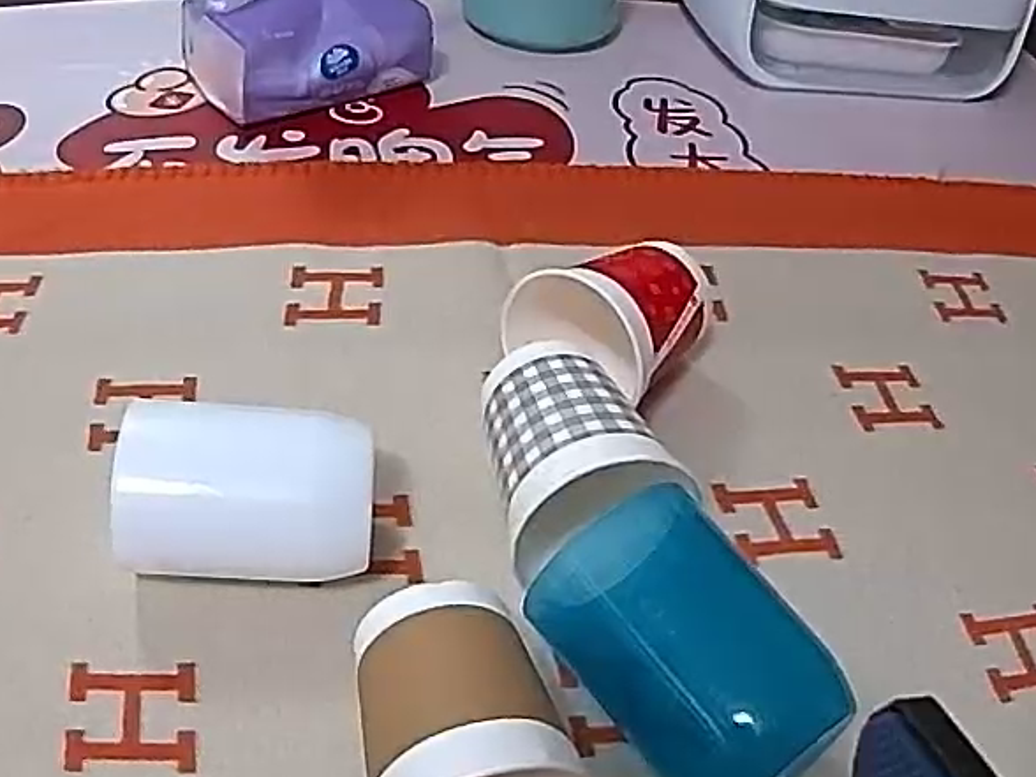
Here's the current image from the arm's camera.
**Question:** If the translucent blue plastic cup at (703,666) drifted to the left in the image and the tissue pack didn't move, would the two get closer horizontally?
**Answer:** Yes

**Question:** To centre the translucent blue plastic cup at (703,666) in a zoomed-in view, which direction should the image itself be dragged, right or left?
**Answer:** Left

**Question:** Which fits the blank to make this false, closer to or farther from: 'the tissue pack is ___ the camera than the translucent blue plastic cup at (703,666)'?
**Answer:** Closer to

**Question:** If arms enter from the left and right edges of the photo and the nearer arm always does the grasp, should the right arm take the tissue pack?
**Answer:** No

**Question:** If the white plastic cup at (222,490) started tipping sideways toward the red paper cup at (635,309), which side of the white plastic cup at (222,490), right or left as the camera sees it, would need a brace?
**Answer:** Right

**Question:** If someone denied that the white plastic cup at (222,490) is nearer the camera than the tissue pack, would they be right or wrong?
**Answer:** Wrong

